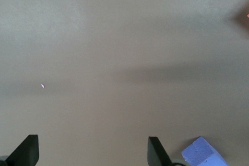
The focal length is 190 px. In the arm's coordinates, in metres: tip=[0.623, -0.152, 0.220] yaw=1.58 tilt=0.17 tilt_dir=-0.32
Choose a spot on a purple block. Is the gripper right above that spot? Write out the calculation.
Purple block: at (206, 157)
Spot straight below the gripper: (105, 78)
Offset right in the image ≈ 0.197 m
Offset up in the image ≈ -0.148 m
Image right, in the arm's axes = (cos(yaw), sin(yaw)) = (cos(1.58), sin(1.58)) = (-0.009, 1.000)
Image up, in the arm's axes = (-sin(yaw), cos(yaw)) = (-1.000, -0.009)
Move = offset right · image right + offset up · image up = 0.197 · (-0.009, 1.000) + (-0.148) · (-1.000, -0.009) = (0.146, 0.198) m
Goal = tip + move = (0.623, -0.152) + (0.146, 0.198) = (0.769, 0.046) m
Length of the move = √(0.146² + 0.198²) = 0.246 m
Lined up (within 0.02 m)? 0.246 ≥ 0.02, so no
